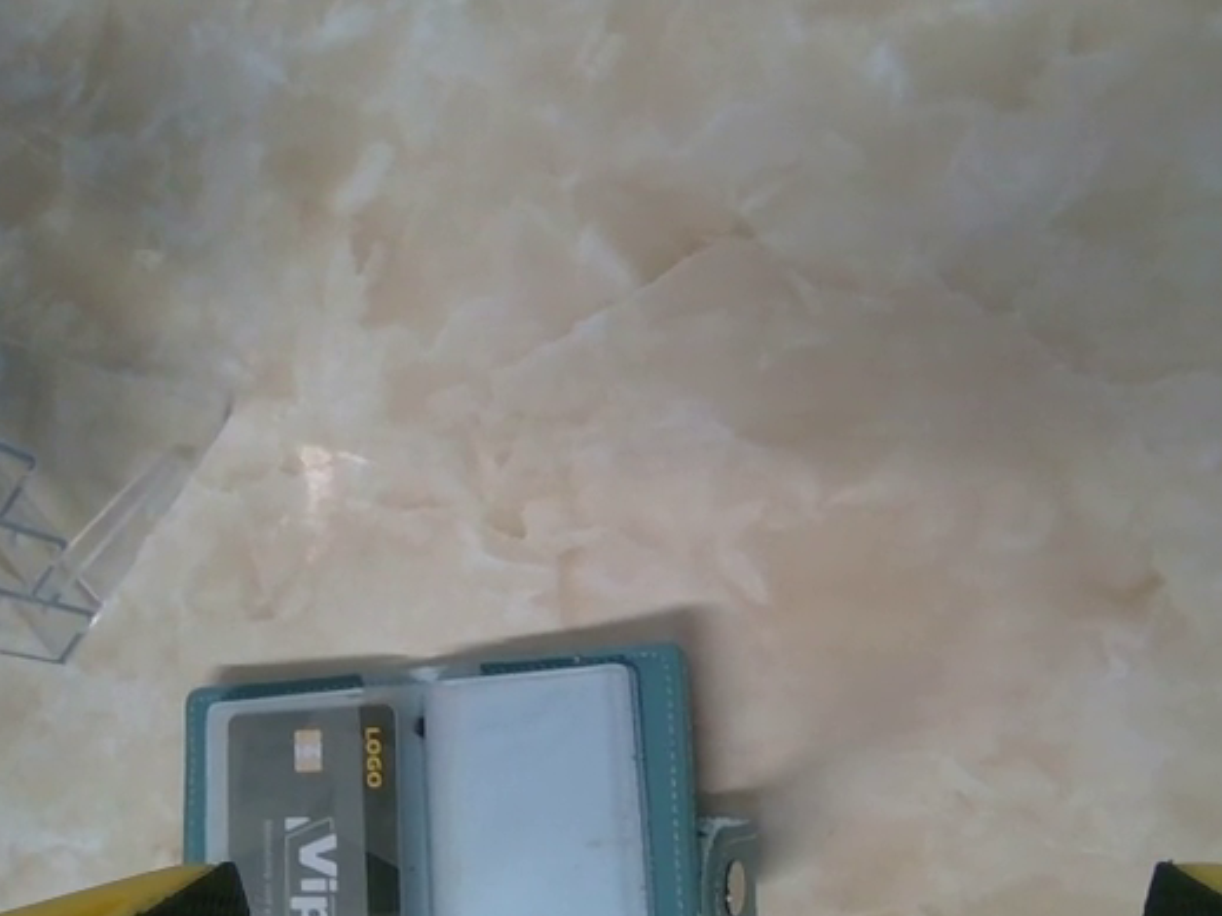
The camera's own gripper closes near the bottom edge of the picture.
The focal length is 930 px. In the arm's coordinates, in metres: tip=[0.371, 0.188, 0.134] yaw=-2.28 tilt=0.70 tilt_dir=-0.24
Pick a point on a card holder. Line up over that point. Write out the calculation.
Card holder: pixel (568, 893)
Spot straight below the gripper: (892, 799)
Offset right in the picture ≈ -0.075 m
Offset up in the picture ≈ -0.023 m
Picture right, in the arm's axes = (cos(yaw), sin(yaw)) = (cos(-2.28), sin(-2.28)) = (-0.651, -0.759)
Picture up, in the arm's axes = (-sin(yaw), cos(yaw)) = (0.759, -0.651)
Move = offset right * picture right + offset up * picture up = -0.075 * (-0.651, -0.759) + (-0.023) * (0.759, -0.651) = (0.031, 0.072) m
Target = tip + move = (0.371, 0.188) + (0.031, 0.072) = (0.402, 0.260) m
Length of the move = sqrt(0.031^2 + 0.072^2) = 0.078 m
Lined up to begin with (within 0.02 m)? 0.078 >= 0.02, so no
